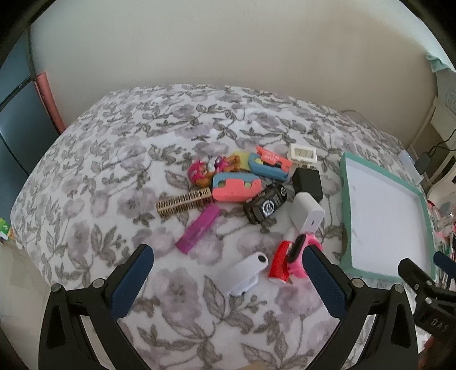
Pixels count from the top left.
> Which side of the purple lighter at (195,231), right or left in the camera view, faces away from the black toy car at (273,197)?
left
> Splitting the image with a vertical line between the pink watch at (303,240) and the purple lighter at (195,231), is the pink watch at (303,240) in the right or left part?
right
